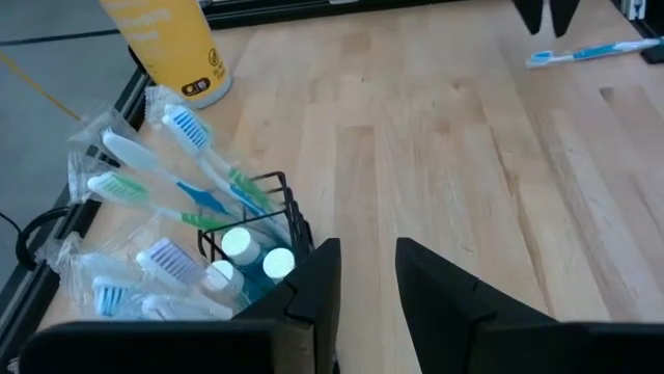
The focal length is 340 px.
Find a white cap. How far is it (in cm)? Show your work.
Pixel: (280, 259)
Endpoints: (267, 274), (289, 252)
Size in the image = sqrt((289 - 267)**2 + (274 - 252)**2) = 31 px
True size ~ 2.2 cm
Distance = focal length * true size / size in the image = 340 * 2.2 / 31 = 24.1 cm
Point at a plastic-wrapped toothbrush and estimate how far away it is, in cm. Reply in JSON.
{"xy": [545, 58], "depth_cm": 45.7}
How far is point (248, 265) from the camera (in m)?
0.248
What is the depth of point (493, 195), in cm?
35.2
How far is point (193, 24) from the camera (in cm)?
42.4
